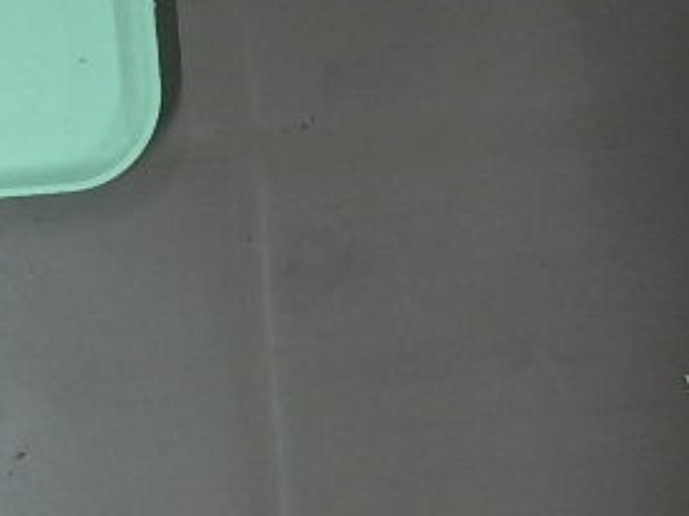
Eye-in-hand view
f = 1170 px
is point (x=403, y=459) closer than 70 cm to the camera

Yes

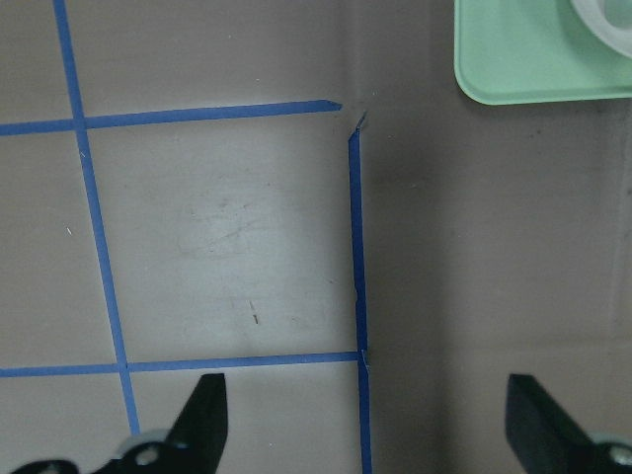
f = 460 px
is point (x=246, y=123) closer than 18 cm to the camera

No

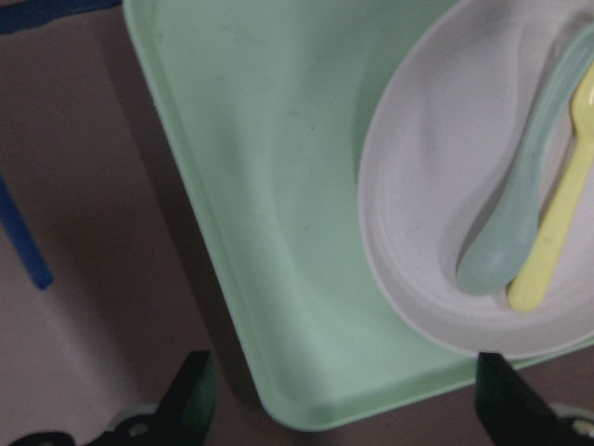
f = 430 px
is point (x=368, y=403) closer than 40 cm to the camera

Yes

